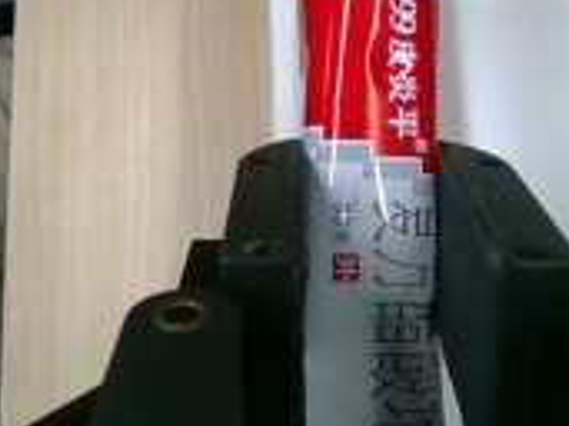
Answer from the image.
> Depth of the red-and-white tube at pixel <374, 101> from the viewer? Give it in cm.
8.6 centimeters.
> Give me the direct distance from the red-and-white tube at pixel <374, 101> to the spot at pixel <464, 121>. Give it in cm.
19.7 centimeters.
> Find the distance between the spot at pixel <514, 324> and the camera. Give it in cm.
7.0 centimeters.
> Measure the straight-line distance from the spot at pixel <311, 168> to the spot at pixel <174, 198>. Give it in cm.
20.3 centimeters.
